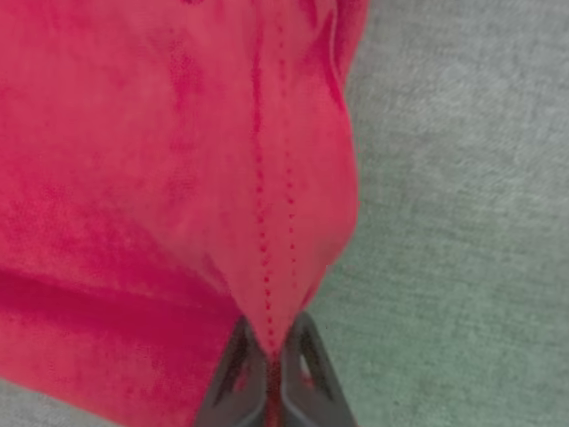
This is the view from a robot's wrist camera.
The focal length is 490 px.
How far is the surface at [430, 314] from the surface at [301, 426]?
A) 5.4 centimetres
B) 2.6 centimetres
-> A
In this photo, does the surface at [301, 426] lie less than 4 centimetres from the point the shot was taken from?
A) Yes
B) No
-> B
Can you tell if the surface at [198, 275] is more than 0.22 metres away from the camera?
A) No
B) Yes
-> A
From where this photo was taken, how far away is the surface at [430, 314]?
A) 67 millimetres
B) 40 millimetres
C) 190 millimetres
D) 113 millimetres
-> D
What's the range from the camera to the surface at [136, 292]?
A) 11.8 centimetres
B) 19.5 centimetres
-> A
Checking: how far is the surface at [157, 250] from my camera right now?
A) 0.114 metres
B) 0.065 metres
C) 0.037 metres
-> A
